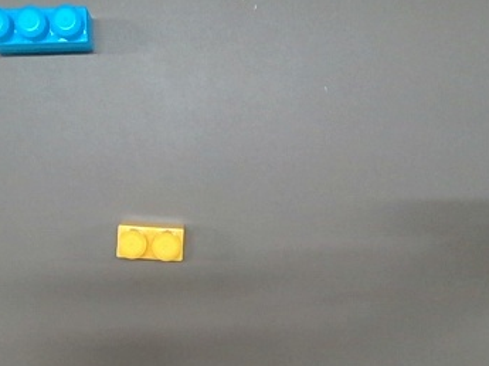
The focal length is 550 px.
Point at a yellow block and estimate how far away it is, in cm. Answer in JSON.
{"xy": [141, 241], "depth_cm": 51.6}
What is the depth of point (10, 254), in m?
0.558
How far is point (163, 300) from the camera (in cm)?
56.7
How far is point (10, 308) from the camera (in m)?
0.566
